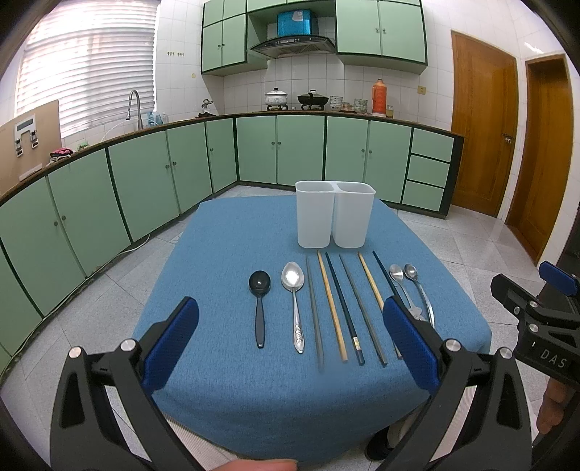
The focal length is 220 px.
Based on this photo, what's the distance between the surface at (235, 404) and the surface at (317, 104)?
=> 2.25 metres
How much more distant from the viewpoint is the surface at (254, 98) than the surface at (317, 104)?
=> 0.44 metres
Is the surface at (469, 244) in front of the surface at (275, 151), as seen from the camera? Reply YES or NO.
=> YES
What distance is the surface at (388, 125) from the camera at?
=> 1.52 metres
